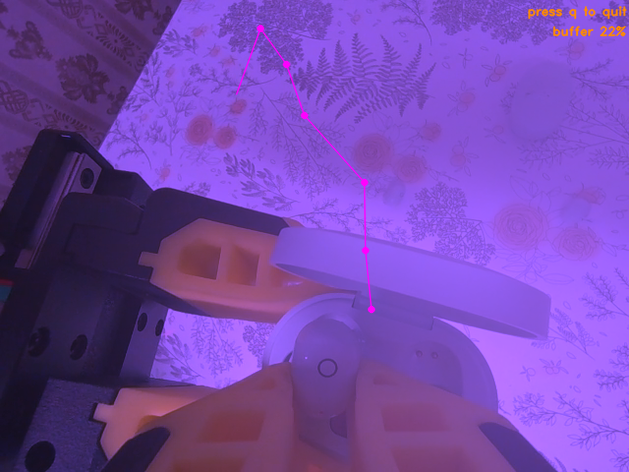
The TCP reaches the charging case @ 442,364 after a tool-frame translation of 0.030 m to the right, 0.002 m up and 0.004 m forward.
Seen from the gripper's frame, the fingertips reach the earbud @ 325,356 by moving 0.001 m to the right, 0.014 m up and 0.007 m back.
